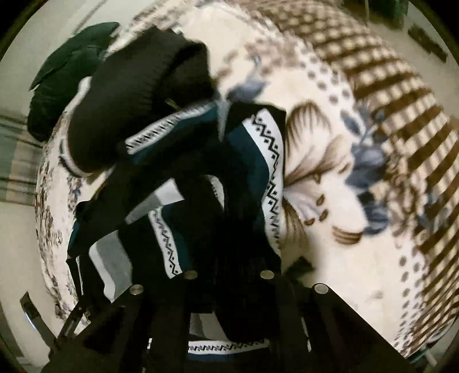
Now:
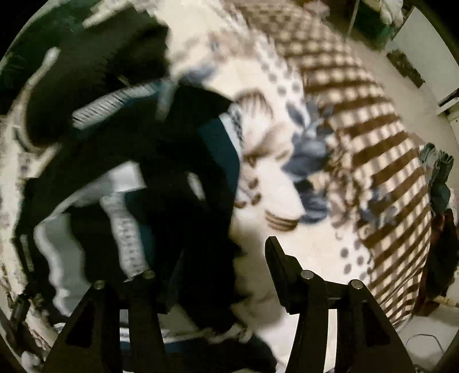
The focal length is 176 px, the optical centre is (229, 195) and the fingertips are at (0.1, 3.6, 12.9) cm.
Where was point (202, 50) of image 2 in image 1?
[245, 65]
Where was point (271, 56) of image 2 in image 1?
[314, 62]
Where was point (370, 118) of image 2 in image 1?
[417, 115]
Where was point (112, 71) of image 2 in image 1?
[157, 96]
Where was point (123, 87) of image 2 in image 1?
[174, 111]
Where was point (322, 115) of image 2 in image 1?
[375, 120]
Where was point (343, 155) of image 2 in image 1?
[399, 161]
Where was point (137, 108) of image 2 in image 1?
[191, 129]
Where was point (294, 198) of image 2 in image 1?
[358, 211]
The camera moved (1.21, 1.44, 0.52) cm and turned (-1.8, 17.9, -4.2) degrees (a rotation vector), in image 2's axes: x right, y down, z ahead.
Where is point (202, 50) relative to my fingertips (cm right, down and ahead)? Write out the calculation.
Match in image 1: (245, 65)
Lens distortion: too large to triangulate
Depth ≈ 17.8 cm
Right of the camera ≈ -3.6 cm
Down from the camera ≈ -19.7 cm
From the fingertips = (right, down, depth) - fingertips = (-3.6, -19.7, 17.8) - (0.1, 3.6, 12.9) = (-3.7, -23.3, 4.9) cm
Between the fingers? no
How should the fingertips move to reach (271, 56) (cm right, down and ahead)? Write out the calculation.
Match in image 1: (314, 62)
Lens distortion: too large to triangulate
Depth ≈ 17.1 cm
Right of the camera ≈ 5.5 cm
Down from the camera ≈ -18.0 cm
From the fingertips = (right, down, depth) - fingertips = (5.5, -18.0, 17.1) - (0.1, 3.6, 12.9) = (5.4, -21.6, 4.2) cm
Between the fingers? no
